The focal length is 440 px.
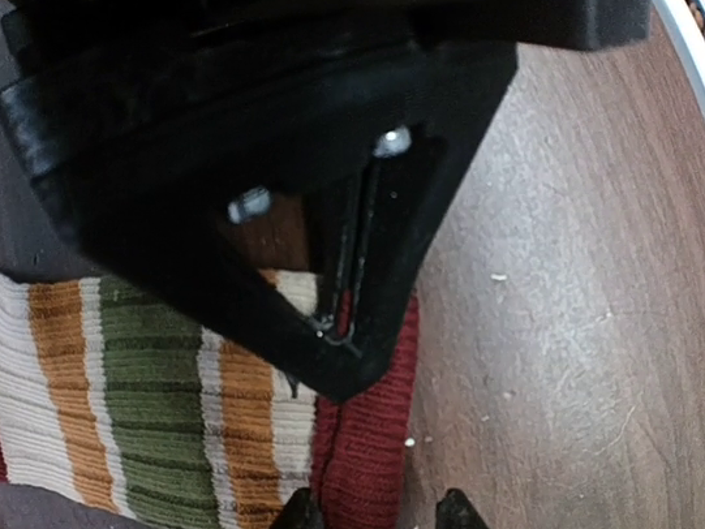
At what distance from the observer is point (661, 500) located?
0.103 m

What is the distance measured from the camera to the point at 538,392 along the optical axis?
0.108m

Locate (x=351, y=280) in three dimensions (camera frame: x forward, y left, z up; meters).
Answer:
(0.088, 0.000, -0.003)

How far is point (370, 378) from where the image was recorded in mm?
99

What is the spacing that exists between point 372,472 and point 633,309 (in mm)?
84

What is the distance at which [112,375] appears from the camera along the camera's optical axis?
0.113 metres

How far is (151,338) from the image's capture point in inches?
4.36

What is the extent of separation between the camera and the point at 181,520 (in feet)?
0.364

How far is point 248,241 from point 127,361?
0.163ft

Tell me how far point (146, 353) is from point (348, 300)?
0.062m

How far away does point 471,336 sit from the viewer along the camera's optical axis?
110 mm

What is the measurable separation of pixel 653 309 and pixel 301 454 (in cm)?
10.6

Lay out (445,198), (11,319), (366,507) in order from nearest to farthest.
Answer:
(445,198), (366,507), (11,319)

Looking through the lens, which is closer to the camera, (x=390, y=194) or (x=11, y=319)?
(x=390, y=194)

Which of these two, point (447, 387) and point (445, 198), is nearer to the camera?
point (445, 198)

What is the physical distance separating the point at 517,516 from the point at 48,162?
0.135 meters

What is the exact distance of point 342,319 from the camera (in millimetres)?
94

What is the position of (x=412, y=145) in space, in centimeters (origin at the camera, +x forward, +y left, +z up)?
(6.5, -0.9, 1.8)

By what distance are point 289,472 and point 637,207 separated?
0.396 ft

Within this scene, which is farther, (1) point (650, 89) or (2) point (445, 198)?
(1) point (650, 89)

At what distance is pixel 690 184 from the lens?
104 millimetres

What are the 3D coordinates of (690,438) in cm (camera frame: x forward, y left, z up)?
(10.3, -10.7, -5.5)

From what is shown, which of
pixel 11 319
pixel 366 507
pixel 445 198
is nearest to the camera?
pixel 445 198
